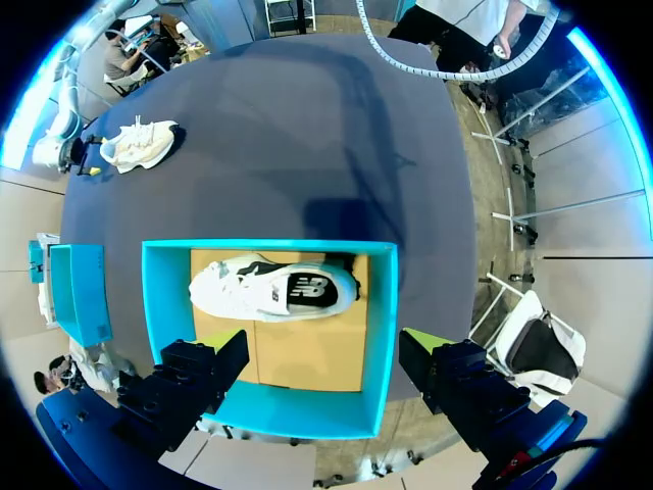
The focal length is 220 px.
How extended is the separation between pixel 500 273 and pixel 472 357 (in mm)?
1581

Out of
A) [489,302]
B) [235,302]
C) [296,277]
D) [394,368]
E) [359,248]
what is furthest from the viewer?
[489,302]

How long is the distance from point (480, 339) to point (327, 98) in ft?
5.268

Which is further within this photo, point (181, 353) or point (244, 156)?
point (244, 156)

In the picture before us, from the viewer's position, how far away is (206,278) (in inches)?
12.24

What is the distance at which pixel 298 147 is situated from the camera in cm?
39.1

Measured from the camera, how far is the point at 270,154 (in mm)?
392

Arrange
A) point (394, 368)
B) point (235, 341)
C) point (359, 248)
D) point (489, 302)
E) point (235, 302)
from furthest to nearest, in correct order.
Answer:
point (489, 302), point (394, 368), point (235, 302), point (359, 248), point (235, 341)

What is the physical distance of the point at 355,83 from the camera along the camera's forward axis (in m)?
0.393

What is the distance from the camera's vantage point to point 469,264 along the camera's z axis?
1.240ft

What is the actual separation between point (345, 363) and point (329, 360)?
32 millimetres

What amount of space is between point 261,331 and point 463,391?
0.386 metres

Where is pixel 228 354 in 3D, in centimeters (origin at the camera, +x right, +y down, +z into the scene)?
(-4.6, 5.0, 8.7)

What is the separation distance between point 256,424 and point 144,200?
0.561 metres

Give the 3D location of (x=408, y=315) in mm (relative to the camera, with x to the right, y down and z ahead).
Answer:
(161, 126, 379)

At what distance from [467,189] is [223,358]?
501 millimetres

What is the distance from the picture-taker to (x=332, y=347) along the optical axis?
0.375 m

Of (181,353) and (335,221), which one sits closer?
(181,353)

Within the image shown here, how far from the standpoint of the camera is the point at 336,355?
1.228 feet

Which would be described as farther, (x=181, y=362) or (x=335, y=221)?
(x=335, y=221)

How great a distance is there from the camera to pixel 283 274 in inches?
11.20

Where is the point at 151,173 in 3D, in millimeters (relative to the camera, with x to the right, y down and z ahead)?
(-451, -201, 401)

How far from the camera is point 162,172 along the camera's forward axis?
0.400 m
